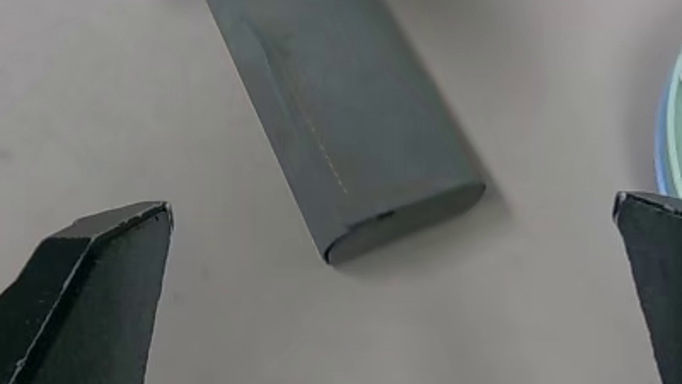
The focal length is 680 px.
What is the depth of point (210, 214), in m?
0.231
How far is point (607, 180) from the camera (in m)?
0.243
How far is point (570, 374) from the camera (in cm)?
21.0
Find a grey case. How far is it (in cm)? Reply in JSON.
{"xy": [372, 157], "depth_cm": 21.6}
